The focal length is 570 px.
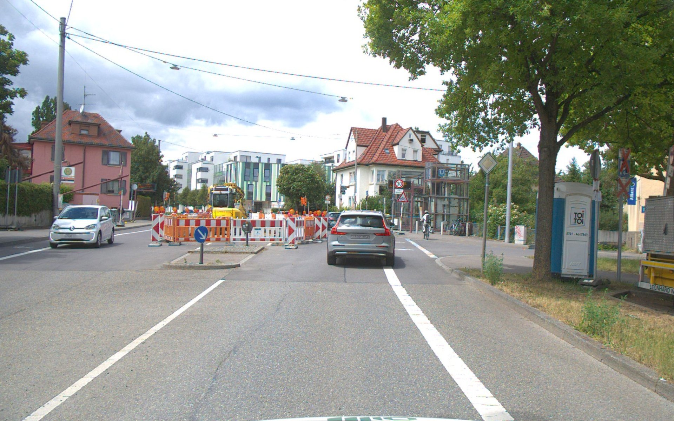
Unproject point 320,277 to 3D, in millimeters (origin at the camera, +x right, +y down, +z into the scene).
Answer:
(-491, 1512, 12807)

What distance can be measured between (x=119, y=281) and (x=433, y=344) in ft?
25.4

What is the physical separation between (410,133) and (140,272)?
62445 mm

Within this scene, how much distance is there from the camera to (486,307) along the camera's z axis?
9.10m

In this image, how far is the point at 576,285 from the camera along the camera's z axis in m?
12.6

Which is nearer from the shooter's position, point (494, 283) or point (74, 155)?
point (494, 283)

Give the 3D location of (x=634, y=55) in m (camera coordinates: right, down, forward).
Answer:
(4.82, -2.39, 9.35)

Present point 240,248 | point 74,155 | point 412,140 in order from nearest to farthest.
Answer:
point 240,248 → point 74,155 → point 412,140

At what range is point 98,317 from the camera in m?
7.79

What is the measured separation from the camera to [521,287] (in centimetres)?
1081

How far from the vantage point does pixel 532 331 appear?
7.37 meters

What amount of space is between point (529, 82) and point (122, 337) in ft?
31.7

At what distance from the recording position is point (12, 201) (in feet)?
94.2

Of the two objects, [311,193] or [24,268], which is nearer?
[24,268]

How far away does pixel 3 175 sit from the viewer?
95.4ft

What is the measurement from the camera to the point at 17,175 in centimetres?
2803

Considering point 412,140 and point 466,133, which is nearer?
point 466,133

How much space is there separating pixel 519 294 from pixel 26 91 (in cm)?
2006

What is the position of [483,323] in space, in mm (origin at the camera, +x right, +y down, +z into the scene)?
(1948, 1534, 7840)

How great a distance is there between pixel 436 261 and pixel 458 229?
22.9m

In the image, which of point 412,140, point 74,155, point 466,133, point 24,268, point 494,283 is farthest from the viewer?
point 412,140

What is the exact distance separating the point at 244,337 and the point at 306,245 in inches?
686

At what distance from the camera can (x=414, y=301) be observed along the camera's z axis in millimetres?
9595
